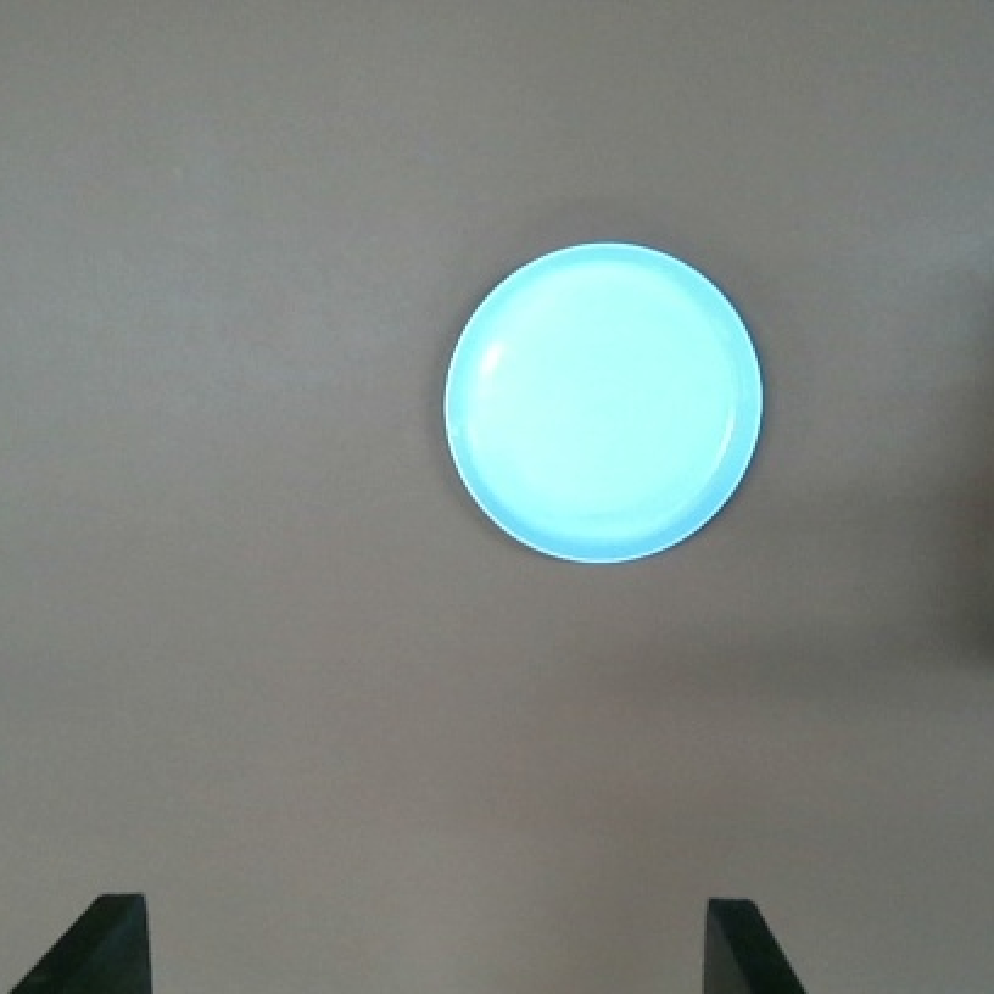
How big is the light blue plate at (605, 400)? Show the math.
Actual size ≈ 18.5 cm
Edges: (604, 244), (604, 561)
Apparent size = 561 - 244 = 317 px
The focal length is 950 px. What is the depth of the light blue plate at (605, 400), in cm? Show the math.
Distance = focal length * actual size / apparent size = 950 * 18.5 / 317 = 55.4 cm
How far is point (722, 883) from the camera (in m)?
0.632
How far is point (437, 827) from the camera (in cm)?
63.9
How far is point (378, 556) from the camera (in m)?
0.604
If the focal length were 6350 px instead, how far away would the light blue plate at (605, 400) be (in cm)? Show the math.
Distance = focal length * actual size / apparent size = 6350 * 18.5 / 317 = 370.6 cm
